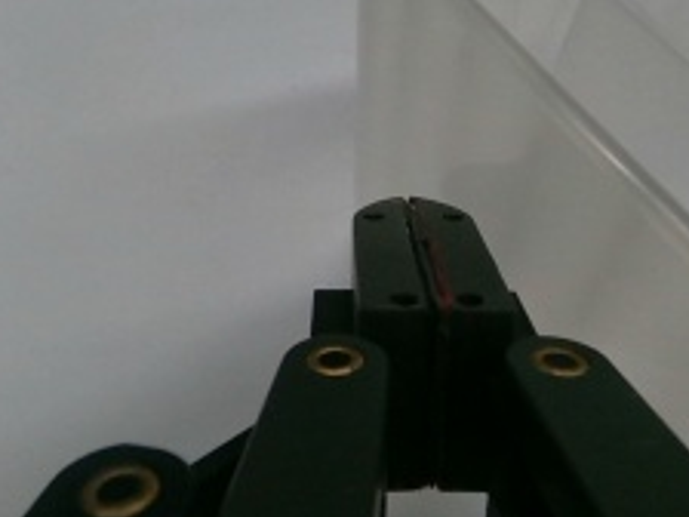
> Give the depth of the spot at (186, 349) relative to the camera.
about 149 millimetres
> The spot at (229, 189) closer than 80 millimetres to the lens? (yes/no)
no
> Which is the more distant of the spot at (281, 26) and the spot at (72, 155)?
the spot at (281, 26)
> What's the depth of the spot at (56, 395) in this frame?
about 140 millimetres
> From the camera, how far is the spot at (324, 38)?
about 221 millimetres
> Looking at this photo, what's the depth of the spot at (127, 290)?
about 157 millimetres
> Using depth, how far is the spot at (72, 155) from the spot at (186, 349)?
about 69 millimetres
